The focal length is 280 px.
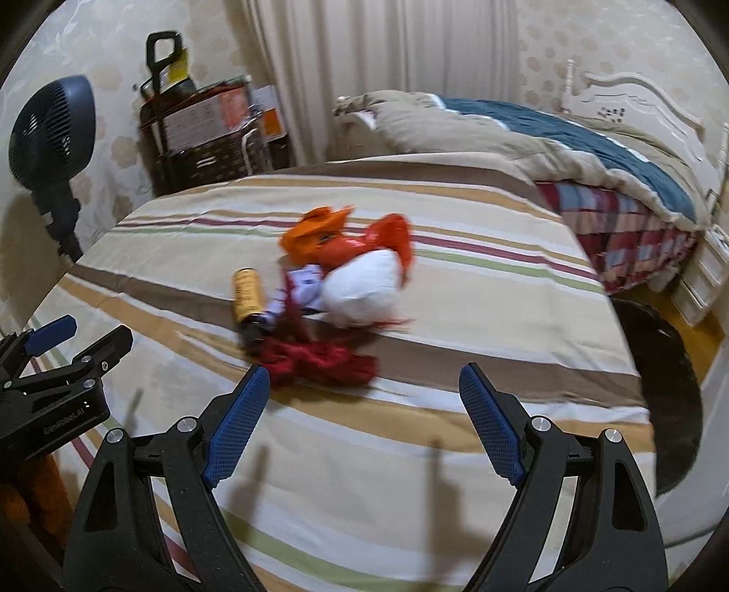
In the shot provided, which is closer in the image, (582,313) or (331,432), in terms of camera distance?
(331,432)

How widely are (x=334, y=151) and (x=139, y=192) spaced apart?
4.446 feet

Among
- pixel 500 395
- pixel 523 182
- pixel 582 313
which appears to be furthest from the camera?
pixel 523 182

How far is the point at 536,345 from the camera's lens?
162mm

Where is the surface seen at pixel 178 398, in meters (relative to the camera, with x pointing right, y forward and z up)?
(-0.126, 0.149, -0.070)

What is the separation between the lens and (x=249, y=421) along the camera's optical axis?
8.7 cm

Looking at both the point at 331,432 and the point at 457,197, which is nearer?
the point at 331,432

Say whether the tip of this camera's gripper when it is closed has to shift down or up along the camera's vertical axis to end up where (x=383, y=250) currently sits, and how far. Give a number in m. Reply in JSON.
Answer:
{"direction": "up", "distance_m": 0.066}

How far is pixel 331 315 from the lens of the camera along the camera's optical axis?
0.169 meters

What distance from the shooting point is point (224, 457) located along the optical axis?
65 mm

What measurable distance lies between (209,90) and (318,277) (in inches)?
42.56

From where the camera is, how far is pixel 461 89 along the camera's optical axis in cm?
165.3

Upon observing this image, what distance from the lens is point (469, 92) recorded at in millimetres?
1669

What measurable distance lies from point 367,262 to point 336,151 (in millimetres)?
1906

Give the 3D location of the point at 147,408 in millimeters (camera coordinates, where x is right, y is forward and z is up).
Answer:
(-153, 141, -80)

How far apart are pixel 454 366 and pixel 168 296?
256mm

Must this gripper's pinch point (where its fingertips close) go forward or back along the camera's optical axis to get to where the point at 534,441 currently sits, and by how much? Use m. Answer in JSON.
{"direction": "back", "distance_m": 0.066}

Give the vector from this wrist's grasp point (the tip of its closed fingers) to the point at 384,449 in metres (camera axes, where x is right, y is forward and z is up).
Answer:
(0.009, -0.001, -0.043)

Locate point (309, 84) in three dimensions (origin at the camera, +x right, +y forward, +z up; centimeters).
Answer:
(-36.6, 144.1, 137.4)

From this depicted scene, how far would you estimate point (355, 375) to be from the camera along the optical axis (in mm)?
149

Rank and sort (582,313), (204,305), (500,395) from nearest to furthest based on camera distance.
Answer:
(500,395)
(582,313)
(204,305)

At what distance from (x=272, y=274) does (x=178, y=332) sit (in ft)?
0.319

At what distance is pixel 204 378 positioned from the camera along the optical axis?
0.162 meters

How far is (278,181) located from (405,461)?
394 mm

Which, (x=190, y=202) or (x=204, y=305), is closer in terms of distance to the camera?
(x=204, y=305)

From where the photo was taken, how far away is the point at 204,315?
8.02 inches

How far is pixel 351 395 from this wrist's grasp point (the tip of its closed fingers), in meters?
0.033
